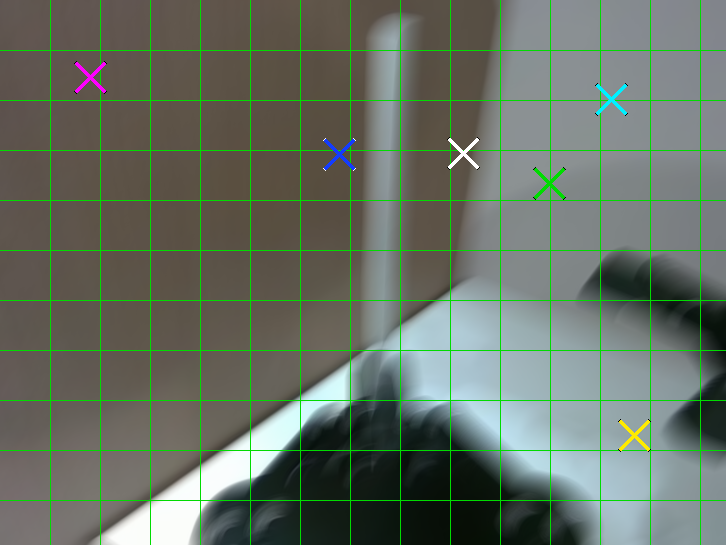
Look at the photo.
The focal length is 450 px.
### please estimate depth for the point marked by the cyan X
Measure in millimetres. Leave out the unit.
503

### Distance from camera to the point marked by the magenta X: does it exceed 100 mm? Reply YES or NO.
YES

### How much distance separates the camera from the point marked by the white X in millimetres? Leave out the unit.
583

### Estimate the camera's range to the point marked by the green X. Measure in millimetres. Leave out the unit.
579

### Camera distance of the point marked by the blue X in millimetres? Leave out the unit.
402

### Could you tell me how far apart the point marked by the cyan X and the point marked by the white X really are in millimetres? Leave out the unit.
176

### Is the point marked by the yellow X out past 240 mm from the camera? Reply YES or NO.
YES

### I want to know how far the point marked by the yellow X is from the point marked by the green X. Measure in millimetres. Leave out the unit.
312

